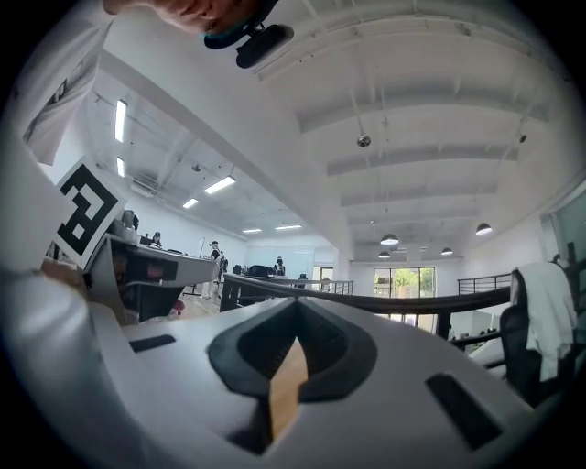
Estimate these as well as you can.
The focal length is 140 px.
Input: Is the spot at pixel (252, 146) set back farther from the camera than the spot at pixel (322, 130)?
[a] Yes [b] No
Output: b
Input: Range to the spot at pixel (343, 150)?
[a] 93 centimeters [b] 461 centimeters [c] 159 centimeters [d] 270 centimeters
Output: d
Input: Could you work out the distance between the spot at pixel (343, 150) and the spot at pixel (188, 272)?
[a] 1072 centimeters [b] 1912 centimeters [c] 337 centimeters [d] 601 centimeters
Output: c
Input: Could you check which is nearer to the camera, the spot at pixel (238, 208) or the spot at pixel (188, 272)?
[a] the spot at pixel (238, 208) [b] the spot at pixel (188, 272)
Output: b
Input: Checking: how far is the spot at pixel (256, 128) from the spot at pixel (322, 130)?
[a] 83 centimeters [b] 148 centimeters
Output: b
